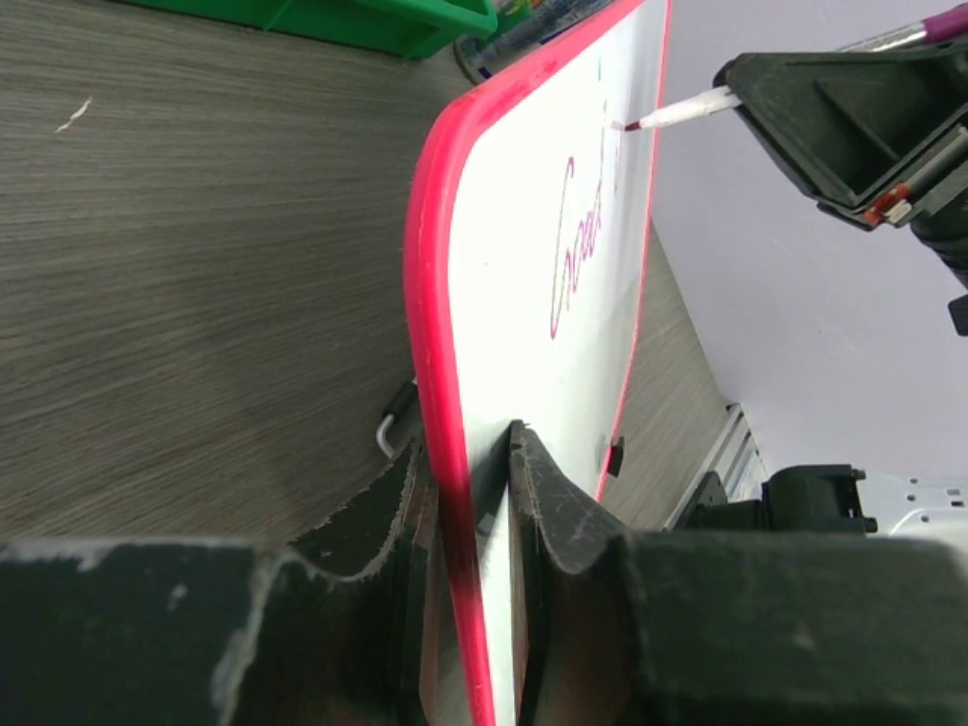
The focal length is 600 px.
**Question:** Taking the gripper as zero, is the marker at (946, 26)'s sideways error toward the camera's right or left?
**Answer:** right

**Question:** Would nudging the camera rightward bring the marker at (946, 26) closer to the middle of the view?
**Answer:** yes

